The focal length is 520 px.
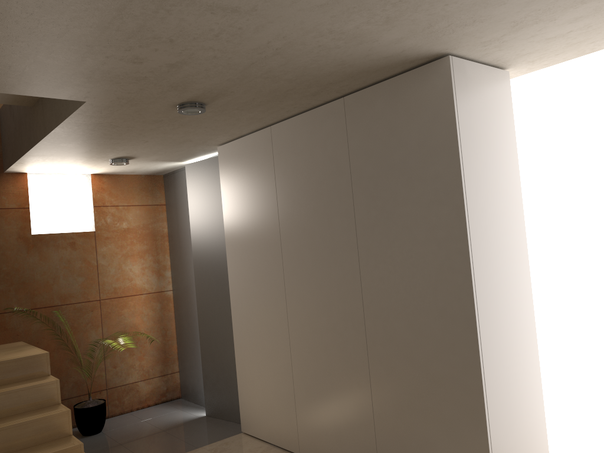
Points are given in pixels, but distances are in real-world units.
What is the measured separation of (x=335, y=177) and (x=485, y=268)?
3.74 ft

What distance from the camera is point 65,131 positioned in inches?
143

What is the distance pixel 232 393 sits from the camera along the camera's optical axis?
4.89 metres

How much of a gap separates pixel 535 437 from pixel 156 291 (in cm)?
411

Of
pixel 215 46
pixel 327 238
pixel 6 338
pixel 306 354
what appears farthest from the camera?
pixel 6 338

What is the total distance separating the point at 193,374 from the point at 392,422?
9.88 ft

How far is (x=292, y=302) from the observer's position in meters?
3.86

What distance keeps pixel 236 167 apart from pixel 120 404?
291cm

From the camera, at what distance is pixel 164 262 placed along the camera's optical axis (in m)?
5.89

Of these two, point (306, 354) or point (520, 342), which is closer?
point (520, 342)

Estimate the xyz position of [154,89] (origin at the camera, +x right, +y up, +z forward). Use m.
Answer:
(-0.82, 0.76, 2.90)

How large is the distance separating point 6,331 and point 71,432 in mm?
1636

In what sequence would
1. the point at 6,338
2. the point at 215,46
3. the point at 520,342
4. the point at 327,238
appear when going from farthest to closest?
the point at 6,338
the point at 327,238
the point at 520,342
the point at 215,46

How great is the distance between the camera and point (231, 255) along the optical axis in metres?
4.49

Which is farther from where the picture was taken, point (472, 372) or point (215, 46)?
point (472, 372)

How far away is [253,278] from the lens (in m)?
4.25

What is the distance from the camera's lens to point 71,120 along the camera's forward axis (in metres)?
3.37

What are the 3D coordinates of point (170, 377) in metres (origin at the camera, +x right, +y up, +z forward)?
(-1.46, -1.68, 5.82)

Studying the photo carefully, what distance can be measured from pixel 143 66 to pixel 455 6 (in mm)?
1463

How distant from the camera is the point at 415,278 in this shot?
2973mm

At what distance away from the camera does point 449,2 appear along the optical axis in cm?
214

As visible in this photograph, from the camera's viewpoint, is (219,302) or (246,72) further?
(219,302)

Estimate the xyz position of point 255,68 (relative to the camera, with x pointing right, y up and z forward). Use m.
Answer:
(-0.24, 0.82, 2.72)
